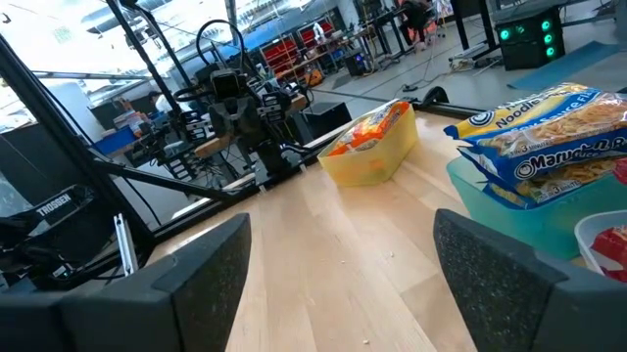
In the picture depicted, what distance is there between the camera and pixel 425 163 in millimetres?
527

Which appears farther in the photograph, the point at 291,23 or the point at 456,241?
the point at 291,23

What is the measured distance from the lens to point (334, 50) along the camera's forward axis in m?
4.654

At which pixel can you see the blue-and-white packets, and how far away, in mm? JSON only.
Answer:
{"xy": [539, 147], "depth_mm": 259}

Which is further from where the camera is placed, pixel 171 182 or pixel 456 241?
pixel 171 182

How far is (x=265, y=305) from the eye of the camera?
397 millimetres

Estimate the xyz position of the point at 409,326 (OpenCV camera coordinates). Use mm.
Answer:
(85, 132, 279)

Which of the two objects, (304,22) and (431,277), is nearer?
(431,277)

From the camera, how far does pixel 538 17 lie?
279.4cm

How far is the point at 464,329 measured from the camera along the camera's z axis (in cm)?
25.3

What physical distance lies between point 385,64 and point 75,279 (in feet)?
15.312

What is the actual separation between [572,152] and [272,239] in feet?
1.388

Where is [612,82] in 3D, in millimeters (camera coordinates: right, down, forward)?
(1917, -600, 2019)

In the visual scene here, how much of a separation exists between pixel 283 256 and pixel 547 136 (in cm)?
35.8

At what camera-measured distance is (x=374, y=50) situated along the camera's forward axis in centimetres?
467.3

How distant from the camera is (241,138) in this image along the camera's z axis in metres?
0.700

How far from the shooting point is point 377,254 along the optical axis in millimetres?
382

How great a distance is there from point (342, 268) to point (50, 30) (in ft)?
14.986
